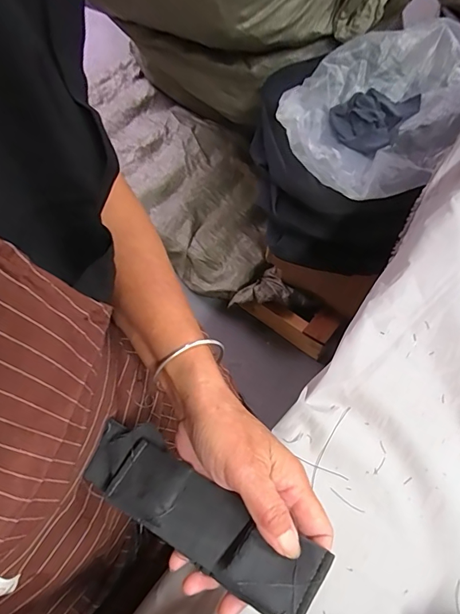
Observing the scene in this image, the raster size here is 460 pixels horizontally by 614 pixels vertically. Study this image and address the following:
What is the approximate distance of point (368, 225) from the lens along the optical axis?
2.741 ft

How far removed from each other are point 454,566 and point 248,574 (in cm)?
16.5

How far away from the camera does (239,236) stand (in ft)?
4.15

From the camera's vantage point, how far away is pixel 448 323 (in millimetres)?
372

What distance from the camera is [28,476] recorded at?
0.22 m

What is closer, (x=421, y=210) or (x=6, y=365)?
(x=6, y=365)

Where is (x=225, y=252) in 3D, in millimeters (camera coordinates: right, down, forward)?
(-5, -140, 1241)

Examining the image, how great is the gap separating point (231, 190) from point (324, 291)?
1.542ft

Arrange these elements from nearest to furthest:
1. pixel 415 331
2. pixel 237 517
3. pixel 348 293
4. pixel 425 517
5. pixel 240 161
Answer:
pixel 237 517 < pixel 425 517 < pixel 415 331 < pixel 348 293 < pixel 240 161

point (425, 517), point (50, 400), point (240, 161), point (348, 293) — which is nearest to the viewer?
point (50, 400)

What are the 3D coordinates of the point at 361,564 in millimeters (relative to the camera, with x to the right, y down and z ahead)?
(97, 191, 275)

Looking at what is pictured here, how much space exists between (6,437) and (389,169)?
78.4 centimetres

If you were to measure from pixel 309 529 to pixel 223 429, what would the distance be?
0.269ft

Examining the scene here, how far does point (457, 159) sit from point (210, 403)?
0.49 metres

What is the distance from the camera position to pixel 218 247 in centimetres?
125.3

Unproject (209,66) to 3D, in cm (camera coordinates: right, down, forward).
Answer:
(-3.9, -57.1, 118.0)

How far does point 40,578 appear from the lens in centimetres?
28.4

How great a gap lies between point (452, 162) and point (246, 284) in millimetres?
676

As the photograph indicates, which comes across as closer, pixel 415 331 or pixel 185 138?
pixel 415 331

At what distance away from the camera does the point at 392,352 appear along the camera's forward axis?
0.36m

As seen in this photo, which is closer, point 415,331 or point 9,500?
point 9,500

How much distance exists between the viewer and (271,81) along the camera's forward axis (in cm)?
101.7

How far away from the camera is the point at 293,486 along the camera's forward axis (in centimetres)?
24.0
